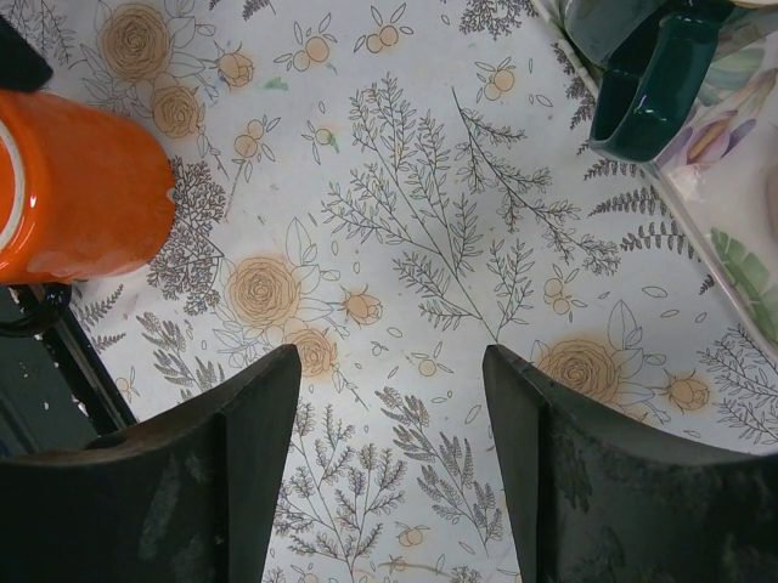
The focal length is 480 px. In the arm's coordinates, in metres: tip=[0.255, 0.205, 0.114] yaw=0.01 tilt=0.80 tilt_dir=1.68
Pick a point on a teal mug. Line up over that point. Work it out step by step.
Teal mug: pixel (630, 122)
Spot straight below the gripper: (410, 317)
Offset right in the image ~ 0.071 m
Offset up in the image ~ 0.070 m
Image right, in the arm's axes = (cos(yaw), sin(yaw)) = (cos(0.01), sin(0.01)) = (1.000, 0.010)
Image up, in the arm's axes = (-sin(yaw), cos(yaw)) = (-0.010, 1.000)
Move = offset right * image right + offset up * image up = 0.071 * (1.000, 0.010) + 0.070 * (-0.010, 1.000) = (0.070, 0.071) m
Goal = tip + move = (0.255, 0.205) + (0.070, 0.071) = (0.325, 0.276) m
Distance to move = sqrt(0.070**2 + 0.071**2) = 0.100 m
Already lined up (within 0.02 m)? 0.100 >= 0.02, so no
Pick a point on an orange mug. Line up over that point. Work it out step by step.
Orange mug: pixel (88, 209)
Spot straight below the gripper: (410, 317)
Offset right in the image ~ -0.131 m
Offset up in the image ~ 0.053 m
Image right, in the arm's axes = (cos(yaw), sin(yaw)) = (cos(0.01), sin(0.01)) = (1.000, 0.010)
Image up, in the arm's axes = (-sin(yaw), cos(yaw)) = (-0.010, 1.000)
Move = offset right * image right + offset up * image up = -0.131 * (1.000, 0.010) + 0.053 * (-0.010, 1.000) = (-0.132, 0.052) m
Goal = tip + move = (0.255, 0.205) + (-0.132, 0.052) = (0.123, 0.257) m
Distance to move = sqrt((-0.132)**2 + 0.052**2) = 0.142 m
Already lined up (within 0.02 m)? 0.142 >= 0.02, so no
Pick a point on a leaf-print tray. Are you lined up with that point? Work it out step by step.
Leaf-print tray: pixel (709, 176)
Spot straight below the gripper: (410, 317)
Offset right in the image ~ 0.142 m
Offset up in the image ~ 0.069 m
Image right, in the arm's axes = (cos(yaw), sin(yaw)) = (cos(0.01), sin(0.01)) = (1.000, 0.010)
Image up, in the arm's axes = (-sin(yaw), cos(yaw)) = (-0.010, 1.000)
Move = offset right * image right + offset up * image up = 0.142 * (1.000, 0.010) + 0.069 * (-0.010, 1.000) = (0.141, 0.070) m
Goal = tip + move = (0.255, 0.205) + (0.141, 0.070) = (0.396, 0.275) m
Distance to move = sqrt(0.141**2 + 0.070**2) = 0.157 m
Lined up (within 0.02 m)? 0.157 >= 0.02, so no
